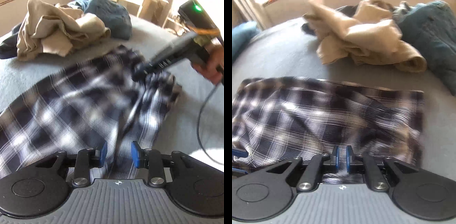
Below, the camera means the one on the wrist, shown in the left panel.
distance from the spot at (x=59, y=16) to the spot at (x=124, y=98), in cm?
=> Estimated: 22.4cm.
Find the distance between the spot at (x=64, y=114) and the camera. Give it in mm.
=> Depth: 203mm.
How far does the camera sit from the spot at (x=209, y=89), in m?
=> About 0.386m from the camera.
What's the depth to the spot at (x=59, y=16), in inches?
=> Depth: 7.7in.
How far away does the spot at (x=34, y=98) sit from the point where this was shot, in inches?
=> Somewhere near 8.1in.
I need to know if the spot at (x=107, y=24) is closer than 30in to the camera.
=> yes
